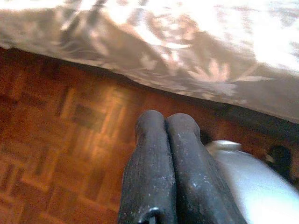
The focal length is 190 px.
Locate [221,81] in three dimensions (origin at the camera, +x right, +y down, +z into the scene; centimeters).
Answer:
(9.8, -4.0, 25.6)

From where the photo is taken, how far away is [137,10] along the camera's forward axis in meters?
0.25

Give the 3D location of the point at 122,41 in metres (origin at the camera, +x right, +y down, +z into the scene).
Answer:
(-0.039, -0.100, 0.270)

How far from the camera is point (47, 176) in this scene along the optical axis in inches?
31.05

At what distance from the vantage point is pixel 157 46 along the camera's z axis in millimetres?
258

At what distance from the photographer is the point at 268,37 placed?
213 millimetres

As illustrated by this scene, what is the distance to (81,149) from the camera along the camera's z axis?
762mm

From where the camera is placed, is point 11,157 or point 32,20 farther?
point 11,157

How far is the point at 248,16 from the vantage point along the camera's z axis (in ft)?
0.70

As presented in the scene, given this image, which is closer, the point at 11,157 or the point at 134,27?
the point at 134,27

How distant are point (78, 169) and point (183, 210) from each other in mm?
799

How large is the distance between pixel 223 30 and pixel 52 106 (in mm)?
763

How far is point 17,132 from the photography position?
32.86 inches

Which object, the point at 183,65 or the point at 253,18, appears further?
the point at 183,65

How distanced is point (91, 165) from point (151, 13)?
65.8cm

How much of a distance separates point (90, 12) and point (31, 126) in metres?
0.73

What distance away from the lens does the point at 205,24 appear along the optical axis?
229 millimetres

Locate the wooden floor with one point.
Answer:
(56, 139)
